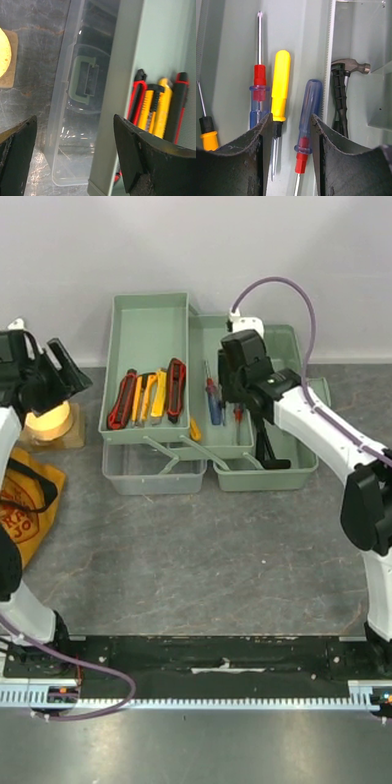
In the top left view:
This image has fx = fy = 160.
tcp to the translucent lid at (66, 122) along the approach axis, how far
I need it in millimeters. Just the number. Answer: 128
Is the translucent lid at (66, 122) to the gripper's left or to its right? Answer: left
